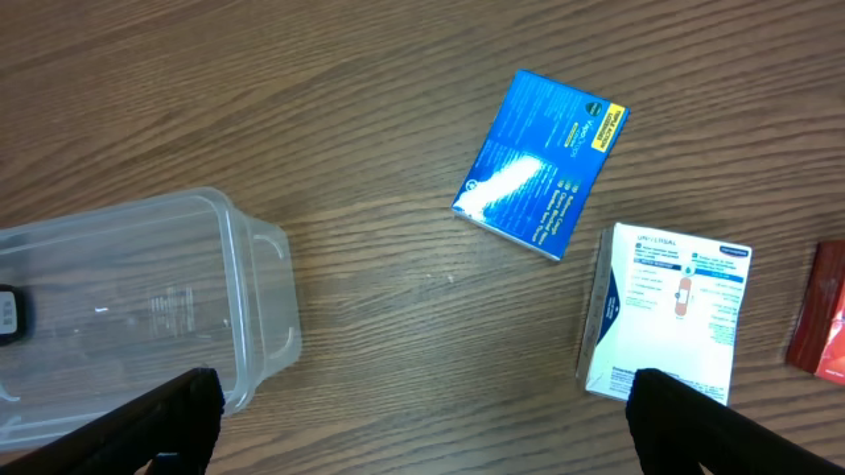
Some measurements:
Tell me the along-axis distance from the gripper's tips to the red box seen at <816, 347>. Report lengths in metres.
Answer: 0.138 m
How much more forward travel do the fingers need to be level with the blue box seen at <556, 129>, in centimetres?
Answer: 22.4 cm
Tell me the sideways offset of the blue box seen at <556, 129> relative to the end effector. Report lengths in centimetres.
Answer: right by 9.2 cm
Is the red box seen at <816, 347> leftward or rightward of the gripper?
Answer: right
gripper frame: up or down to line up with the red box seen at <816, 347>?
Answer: down
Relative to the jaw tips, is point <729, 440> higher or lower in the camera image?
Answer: lower
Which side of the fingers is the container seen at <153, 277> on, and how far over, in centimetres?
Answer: left by 22.7 cm
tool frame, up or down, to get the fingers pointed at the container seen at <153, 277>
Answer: down
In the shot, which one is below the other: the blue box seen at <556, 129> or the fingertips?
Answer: the fingertips
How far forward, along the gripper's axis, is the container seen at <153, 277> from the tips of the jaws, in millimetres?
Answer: 240 mm
